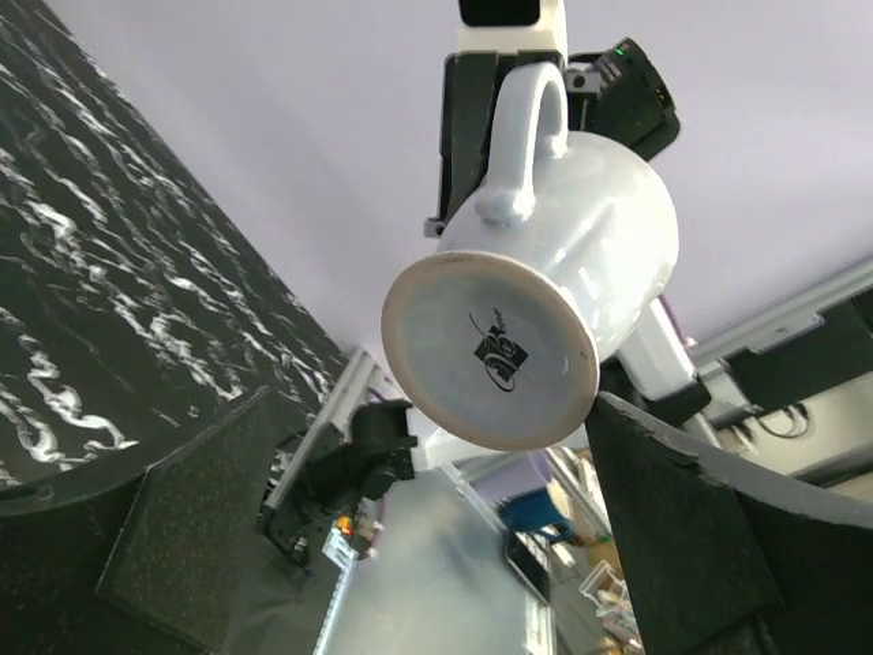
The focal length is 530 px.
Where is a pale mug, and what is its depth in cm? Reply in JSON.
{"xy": [501, 324], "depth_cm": 14.1}
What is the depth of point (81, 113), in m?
0.62
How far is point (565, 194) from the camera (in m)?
0.16
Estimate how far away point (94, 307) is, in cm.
50.3
